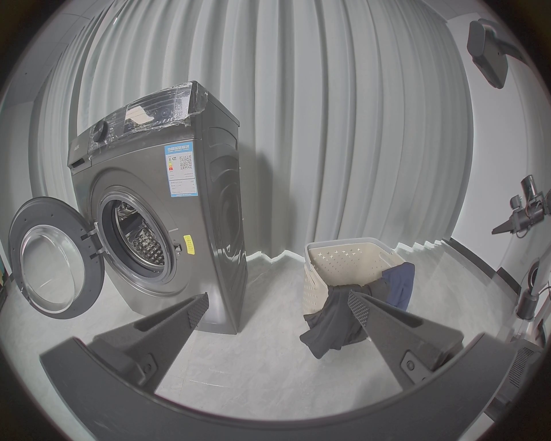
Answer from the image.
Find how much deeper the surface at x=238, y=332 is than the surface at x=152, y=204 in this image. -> 25 cm
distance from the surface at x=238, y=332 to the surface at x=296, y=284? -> 41 cm
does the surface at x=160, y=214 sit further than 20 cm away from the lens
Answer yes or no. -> Yes
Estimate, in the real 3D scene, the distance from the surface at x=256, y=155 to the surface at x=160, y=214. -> 64 cm
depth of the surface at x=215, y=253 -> 36 cm
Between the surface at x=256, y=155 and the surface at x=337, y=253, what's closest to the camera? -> The surface at x=337, y=253
